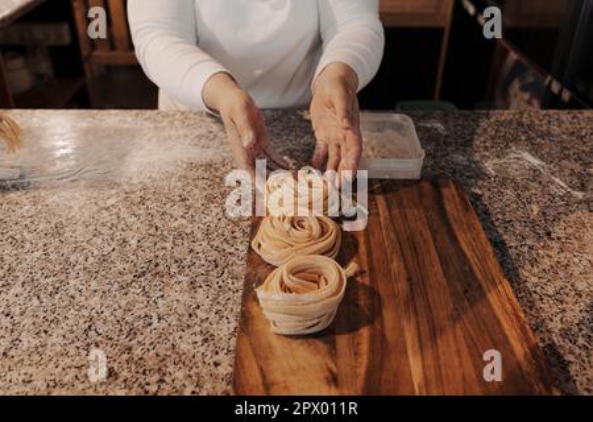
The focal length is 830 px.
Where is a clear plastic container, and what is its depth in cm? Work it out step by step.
Pixel: (390, 147)
Edges: (369, 112), (410, 178)
Apparent size = √((410 - 369)² + (178 - 112)²) = 78 px
Real size ≈ 9.6 cm
Distance = focal length · real size / apparent size = 830 · 9.6 / 78 = 102.2 cm
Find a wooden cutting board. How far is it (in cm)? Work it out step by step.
Pixel: (401, 310)
Edges: (237, 350), (509, 286)
Apparent size = √((509 - 237)² + (350 - 286)²) = 279 px
Real size ≈ 27.1 cm
Distance = focal length · real size / apparent size = 830 · 27.1 / 279 = 80.6 cm
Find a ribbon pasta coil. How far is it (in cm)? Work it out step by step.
Pixel: (303, 294)
Edges: (268, 318), (355, 264)
Apparent size = √((355 - 268)² + (318 - 264)²) = 102 px
Real size ≈ 9.9 cm
Distance = focal length · real size / apparent size = 830 · 9.9 / 102 = 80.6 cm
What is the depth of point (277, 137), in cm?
109.4
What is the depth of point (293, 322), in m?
0.785
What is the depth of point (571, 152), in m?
1.069
